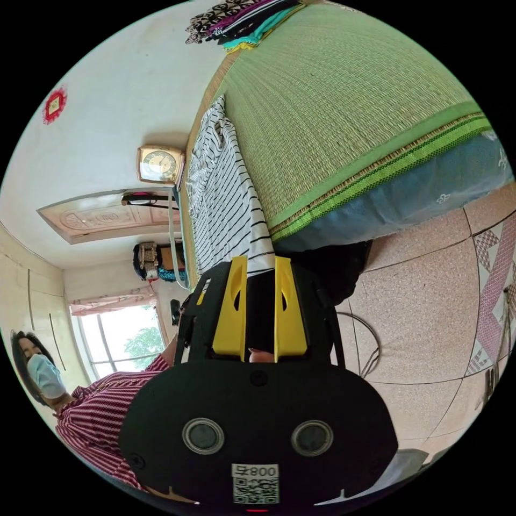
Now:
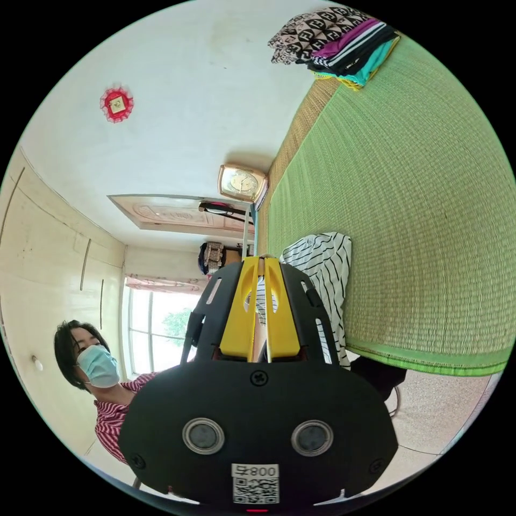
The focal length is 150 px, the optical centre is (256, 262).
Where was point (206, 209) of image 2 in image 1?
[129, 202]
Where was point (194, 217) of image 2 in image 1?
[120, 216]
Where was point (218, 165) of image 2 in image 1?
[135, 148]
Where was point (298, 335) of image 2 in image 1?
on the gripper
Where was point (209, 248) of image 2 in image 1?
[142, 249]
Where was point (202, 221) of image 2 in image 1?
[129, 219]
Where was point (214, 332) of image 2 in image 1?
on the gripper
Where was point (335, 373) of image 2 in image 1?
on the gripper
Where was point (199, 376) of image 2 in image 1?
on the gripper
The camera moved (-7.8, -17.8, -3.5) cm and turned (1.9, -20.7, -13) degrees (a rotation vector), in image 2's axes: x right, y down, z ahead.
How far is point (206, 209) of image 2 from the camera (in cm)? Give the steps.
Match in image 1: (129, 202)
Lens distortion: too large to triangulate
Depth ≈ 136.7 cm
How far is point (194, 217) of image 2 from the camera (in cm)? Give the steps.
Match in image 1: (120, 216)
Lens distortion: too large to triangulate
Depth ≈ 170.6 cm
